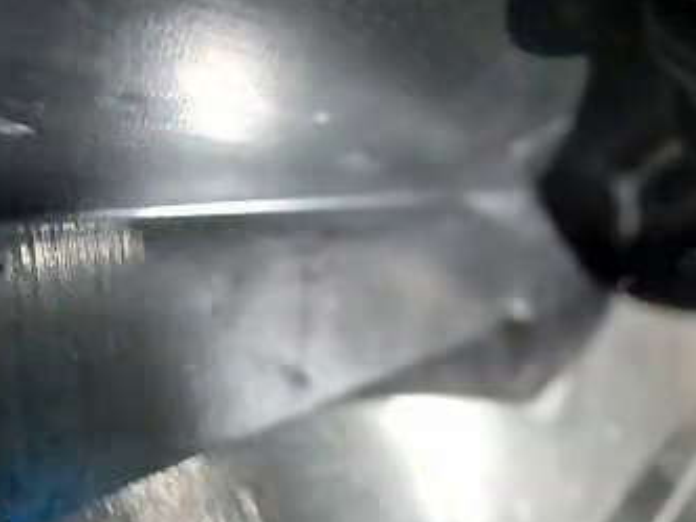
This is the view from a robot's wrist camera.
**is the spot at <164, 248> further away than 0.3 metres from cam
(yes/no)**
No.

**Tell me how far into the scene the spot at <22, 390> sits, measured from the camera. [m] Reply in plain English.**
The spot at <22, 390> is at a depth of 0.092 metres.

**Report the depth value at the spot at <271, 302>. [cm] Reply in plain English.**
The spot at <271, 302> appears at a camera distance of 14.0 centimetres.

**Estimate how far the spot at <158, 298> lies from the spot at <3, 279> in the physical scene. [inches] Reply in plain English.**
The Euclidean distance from the spot at <3, 279> to the spot at <158, 298> measures 1.1 inches.

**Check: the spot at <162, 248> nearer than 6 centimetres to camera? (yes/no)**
No.

